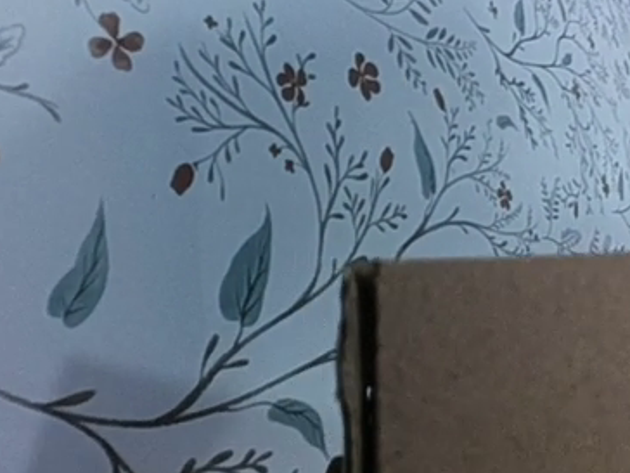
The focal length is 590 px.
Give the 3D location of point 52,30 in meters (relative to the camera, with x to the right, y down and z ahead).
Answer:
(-0.059, -0.043, 0.116)

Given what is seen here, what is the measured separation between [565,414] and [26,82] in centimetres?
11.4

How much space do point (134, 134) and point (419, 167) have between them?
11.6 cm

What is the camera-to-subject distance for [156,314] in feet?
0.428

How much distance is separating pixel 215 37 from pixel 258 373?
0.290 feet

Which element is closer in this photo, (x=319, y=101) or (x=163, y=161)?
(x=163, y=161)

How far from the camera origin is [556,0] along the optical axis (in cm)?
37.1

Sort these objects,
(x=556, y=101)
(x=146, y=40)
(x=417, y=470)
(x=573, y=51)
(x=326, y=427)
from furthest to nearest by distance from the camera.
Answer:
(x=573, y=51) > (x=556, y=101) > (x=326, y=427) > (x=146, y=40) > (x=417, y=470)

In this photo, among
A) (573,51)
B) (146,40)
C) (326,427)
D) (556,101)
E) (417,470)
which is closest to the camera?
(417,470)

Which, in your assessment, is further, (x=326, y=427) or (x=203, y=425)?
(x=326, y=427)

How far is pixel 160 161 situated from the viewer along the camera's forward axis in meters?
0.135

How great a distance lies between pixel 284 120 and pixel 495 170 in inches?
5.17

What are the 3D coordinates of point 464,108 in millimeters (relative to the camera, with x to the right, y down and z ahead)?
(64, -55, 244)

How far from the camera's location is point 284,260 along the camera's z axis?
0.527ft

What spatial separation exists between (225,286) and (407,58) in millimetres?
121

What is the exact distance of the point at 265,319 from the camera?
0.153 metres

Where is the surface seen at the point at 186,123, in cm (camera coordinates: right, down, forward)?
(-3.2, -2.7, 14.1)

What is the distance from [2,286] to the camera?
0.105 m

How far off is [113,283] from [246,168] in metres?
0.049

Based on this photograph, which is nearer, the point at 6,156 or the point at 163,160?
the point at 6,156

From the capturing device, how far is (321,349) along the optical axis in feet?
0.547

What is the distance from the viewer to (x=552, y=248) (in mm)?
302

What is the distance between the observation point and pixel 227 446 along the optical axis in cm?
13.9
